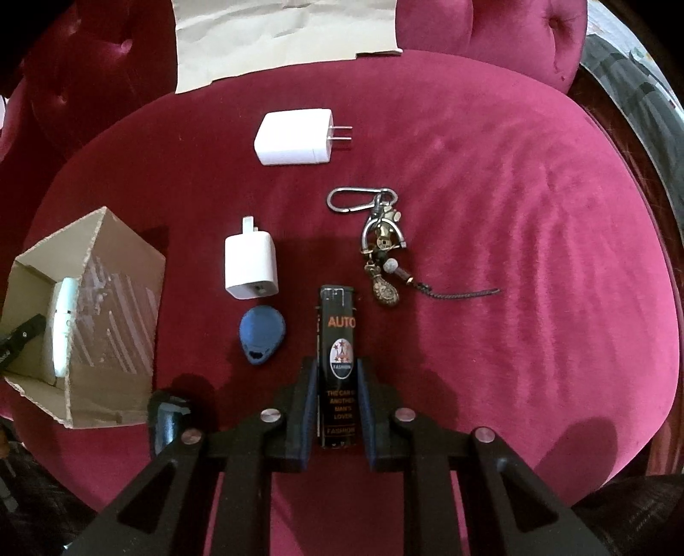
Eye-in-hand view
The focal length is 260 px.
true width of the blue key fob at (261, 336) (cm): 3
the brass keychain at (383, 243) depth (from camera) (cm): 15
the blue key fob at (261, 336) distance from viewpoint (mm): 139
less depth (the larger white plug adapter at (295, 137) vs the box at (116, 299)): box
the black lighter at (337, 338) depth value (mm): 115
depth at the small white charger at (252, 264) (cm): 13
